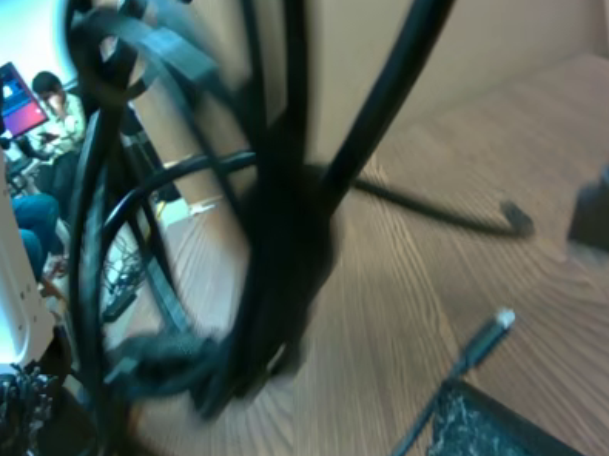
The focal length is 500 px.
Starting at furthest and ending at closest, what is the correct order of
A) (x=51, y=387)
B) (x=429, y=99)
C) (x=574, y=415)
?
1. (x=429, y=99)
2. (x=51, y=387)
3. (x=574, y=415)

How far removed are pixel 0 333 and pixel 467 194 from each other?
0.549 metres

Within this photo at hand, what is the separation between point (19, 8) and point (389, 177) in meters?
3.017

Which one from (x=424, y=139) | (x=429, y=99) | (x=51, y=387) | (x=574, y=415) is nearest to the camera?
(x=574, y=415)

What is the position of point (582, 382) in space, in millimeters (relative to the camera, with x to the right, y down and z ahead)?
(202, 114, 399)

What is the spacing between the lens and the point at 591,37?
86.4cm

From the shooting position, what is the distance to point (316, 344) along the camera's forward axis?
541mm

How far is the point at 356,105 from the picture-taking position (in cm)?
91.7

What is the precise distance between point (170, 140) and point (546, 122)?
618 millimetres

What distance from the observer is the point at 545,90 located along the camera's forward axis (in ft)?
2.712

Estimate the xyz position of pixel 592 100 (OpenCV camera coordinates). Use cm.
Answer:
(39.4, -17.6, 74.0)

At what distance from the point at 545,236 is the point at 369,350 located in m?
0.218

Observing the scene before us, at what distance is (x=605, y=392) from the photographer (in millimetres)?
387

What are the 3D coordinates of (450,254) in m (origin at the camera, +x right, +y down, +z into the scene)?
(0.160, 0.030, 0.582)

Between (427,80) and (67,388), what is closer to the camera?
(67,388)

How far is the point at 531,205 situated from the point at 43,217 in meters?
1.942

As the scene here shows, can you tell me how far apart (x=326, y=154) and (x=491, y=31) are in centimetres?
33.9

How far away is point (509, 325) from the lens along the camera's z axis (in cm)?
46.8

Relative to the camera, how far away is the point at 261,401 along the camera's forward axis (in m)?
0.502

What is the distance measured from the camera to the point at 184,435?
0.502m

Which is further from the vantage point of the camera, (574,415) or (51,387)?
(51,387)

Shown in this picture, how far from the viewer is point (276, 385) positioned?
512 mm

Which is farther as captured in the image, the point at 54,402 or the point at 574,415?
the point at 54,402
